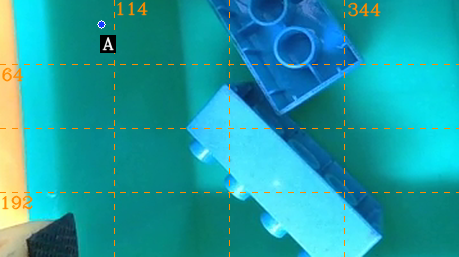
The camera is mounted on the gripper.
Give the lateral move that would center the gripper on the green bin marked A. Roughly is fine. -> 5 cm to the left.
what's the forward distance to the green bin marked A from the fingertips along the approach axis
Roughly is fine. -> 6 cm.
